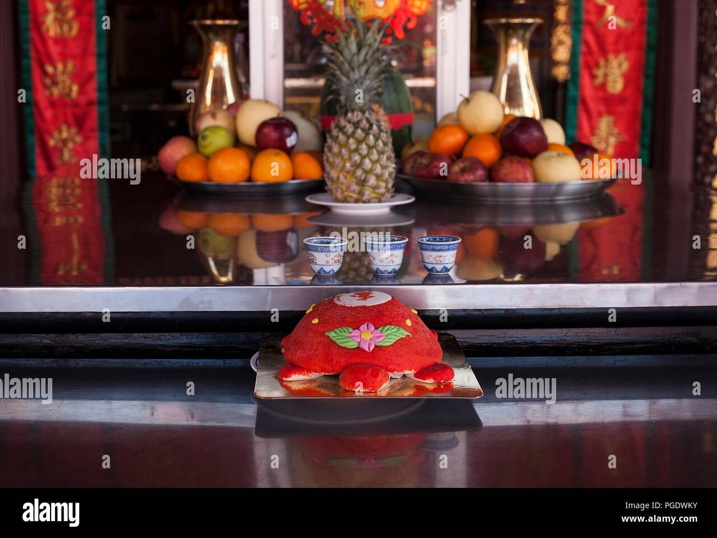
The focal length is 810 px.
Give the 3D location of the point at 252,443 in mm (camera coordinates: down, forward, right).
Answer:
(239, 1113, -145)

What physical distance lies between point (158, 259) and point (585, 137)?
322 centimetres

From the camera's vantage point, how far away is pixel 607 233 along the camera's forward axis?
64.7 inches

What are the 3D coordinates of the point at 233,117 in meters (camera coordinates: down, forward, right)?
(-0.47, 2.50, -0.38)

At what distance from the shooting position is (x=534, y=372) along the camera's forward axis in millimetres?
1343

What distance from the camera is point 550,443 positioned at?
3.68ft

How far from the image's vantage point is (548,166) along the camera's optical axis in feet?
6.94

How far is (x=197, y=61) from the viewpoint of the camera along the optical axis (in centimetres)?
698

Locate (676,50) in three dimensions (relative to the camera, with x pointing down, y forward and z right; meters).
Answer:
(-1.04, 3.86, 1.52)

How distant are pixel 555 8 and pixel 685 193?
412 centimetres

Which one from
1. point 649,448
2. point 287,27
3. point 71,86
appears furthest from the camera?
point 71,86

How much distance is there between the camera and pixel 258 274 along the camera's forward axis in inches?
50.8

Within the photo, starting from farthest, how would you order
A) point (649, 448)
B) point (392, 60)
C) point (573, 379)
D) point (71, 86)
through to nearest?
point (71, 86) → point (392, 60) → point (573, 379) → point (649, 448)

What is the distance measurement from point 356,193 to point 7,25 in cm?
283

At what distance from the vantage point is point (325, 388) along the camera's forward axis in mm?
1130

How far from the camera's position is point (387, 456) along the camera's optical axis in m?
1.07

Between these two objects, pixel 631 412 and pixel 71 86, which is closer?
pixel 631 412

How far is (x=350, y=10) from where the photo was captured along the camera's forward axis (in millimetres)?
2791

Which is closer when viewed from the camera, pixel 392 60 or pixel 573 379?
pixel 573 379

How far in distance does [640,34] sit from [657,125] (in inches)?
18.2

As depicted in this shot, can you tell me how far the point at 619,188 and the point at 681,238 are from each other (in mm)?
897

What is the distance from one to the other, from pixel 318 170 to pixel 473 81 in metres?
3.15
